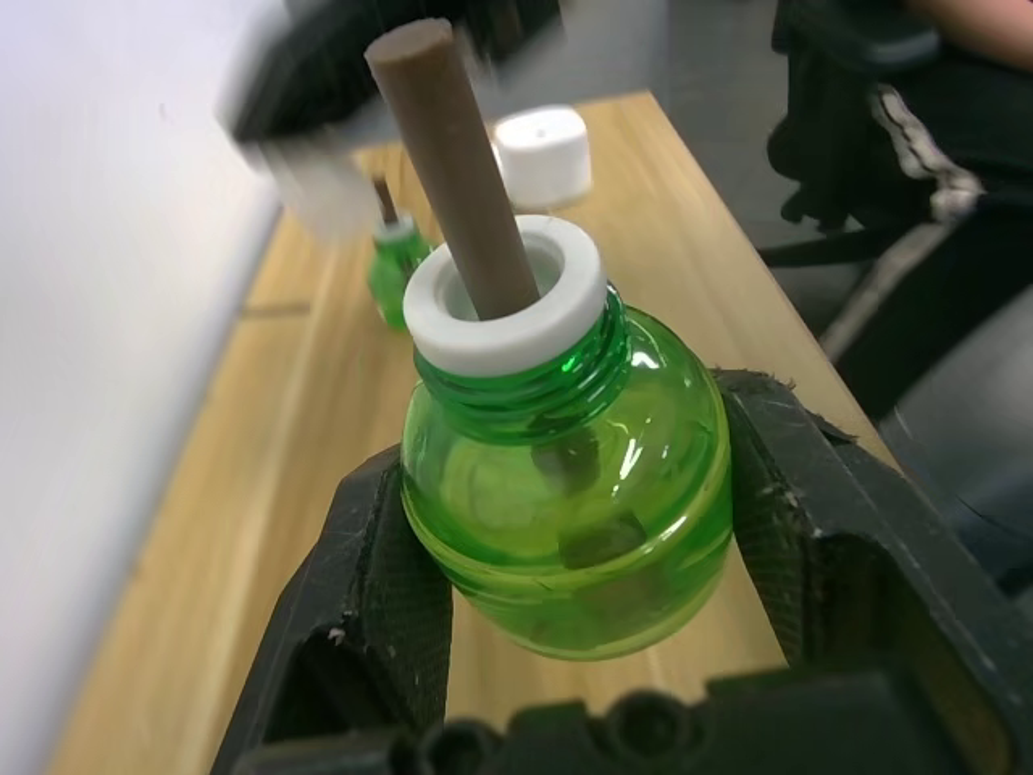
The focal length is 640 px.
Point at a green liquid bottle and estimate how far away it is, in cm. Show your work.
Position in the image: (399, 242)
Edge pixels: (379, 311), (410, 217)
Apparent size = √((410 − 379)² + (311 − 217)²) = 99 px
Physical size ≈ 5.1 cm
Distance from the camera = focal length × physical size ÷ apparent size = 640 × 5.1 ÷ 99 = 33.0 cm
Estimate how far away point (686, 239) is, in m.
0.369
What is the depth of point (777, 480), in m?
0.069
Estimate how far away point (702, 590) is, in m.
0.085
